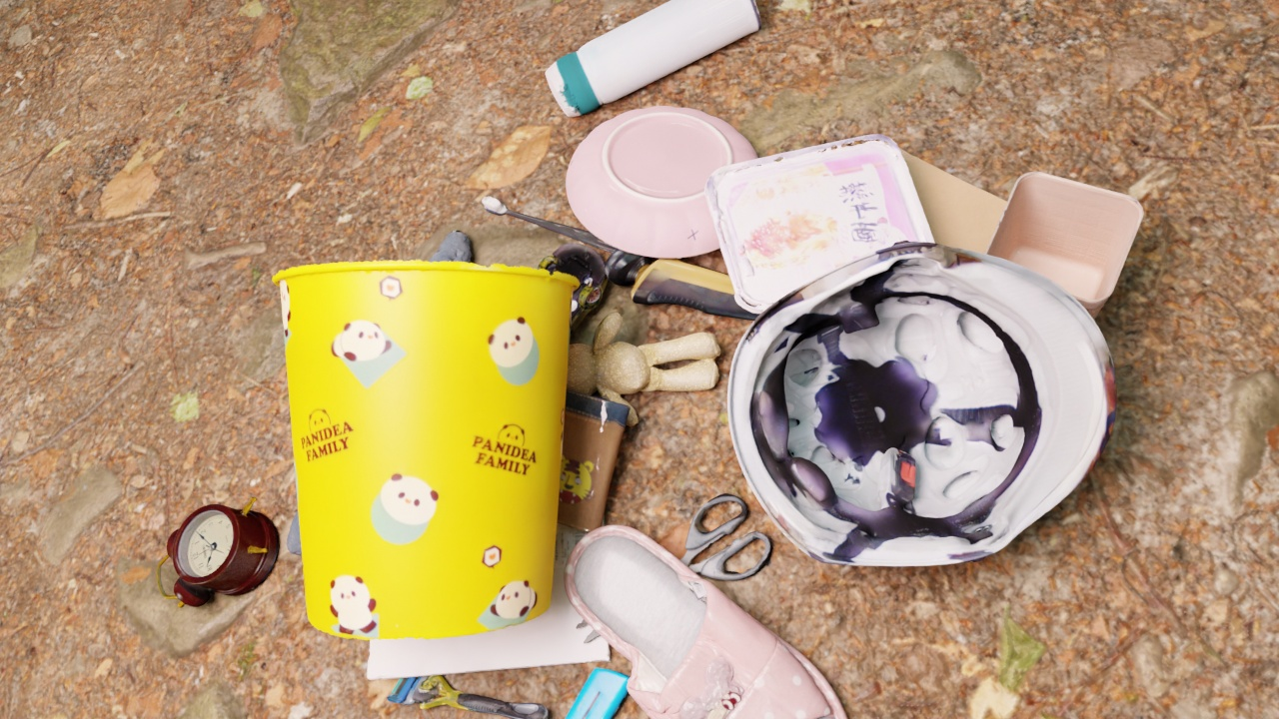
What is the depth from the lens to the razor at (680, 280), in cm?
84.0
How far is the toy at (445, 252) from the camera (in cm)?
87.0
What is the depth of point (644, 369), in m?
0.792
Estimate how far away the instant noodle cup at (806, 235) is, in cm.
78.9
